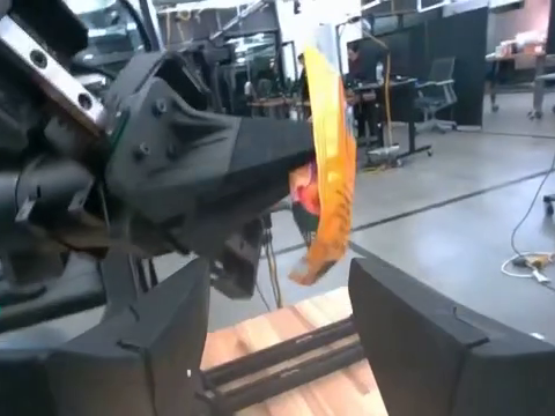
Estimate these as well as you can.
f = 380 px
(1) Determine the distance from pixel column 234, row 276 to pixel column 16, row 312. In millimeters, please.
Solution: about 691 millimeters
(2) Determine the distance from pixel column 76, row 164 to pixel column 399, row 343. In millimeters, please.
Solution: about 148 millimeters
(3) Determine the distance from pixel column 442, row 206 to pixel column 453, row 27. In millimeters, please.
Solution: about 3196 millimeters
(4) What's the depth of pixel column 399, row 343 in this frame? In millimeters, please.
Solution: about 82 millimeters
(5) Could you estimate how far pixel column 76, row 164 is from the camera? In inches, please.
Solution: about 6.3 inches
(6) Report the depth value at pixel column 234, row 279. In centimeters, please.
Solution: about 20.9 centimeters
